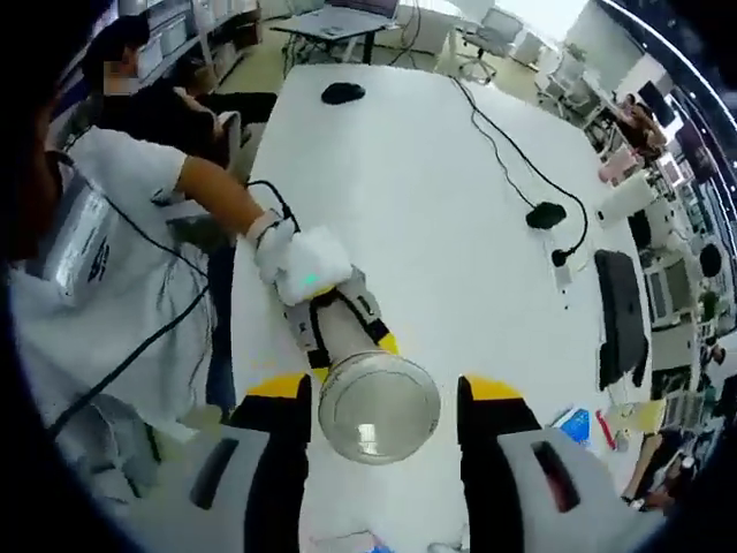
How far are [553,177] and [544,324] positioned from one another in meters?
0.403

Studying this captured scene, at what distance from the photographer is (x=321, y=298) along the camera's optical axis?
1.080 feet

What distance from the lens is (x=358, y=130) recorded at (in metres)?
0.432

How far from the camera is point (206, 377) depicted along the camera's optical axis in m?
0.373

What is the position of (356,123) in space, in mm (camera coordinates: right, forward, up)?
(-53, 437, 295)

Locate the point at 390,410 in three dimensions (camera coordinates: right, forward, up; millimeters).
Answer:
(4, 96, -65)

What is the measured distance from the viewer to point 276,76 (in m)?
1.604

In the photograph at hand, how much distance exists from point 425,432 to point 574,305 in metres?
0.488

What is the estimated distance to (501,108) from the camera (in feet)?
1.841

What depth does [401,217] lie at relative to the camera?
15.15 inches

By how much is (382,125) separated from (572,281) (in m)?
0.529

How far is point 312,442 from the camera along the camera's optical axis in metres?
0.282

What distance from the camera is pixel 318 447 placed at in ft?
0.921

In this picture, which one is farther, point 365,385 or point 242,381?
point 242,381

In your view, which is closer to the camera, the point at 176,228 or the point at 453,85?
the point at 176,228

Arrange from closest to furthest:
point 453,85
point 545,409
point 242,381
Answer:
point 242,381 < point 545,409 < point 453,85

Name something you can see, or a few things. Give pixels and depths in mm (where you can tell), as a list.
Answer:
- dark plug block (544, 216): 392 mm
- black cable (494, 144)
- long white bench (426, 220): 390 mm
- dark computer mouse (343, 93): 440 mm
- black keyboard (620, 317)

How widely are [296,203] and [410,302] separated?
237mm
